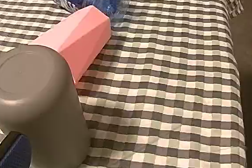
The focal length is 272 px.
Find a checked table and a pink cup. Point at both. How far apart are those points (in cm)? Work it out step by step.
Checked table: at (167, 113), depth: about 27.0 cm
Pink cup: at (81, 40), depth: about 27.3 cm
Difference in the image plane: about 11.4 cm
Depth difference = 27.3 - 27.0 = 0.3 cm
Total distance = sqrt(difference in the image plane^2 + depth difference^2) = sqrt(11.4^2 + 0.3^2) = 11.4 cm
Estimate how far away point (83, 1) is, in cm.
32.9
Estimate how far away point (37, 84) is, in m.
0.17
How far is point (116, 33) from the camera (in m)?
0.36
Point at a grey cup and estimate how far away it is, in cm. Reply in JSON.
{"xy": [40, 107], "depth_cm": 16.0}
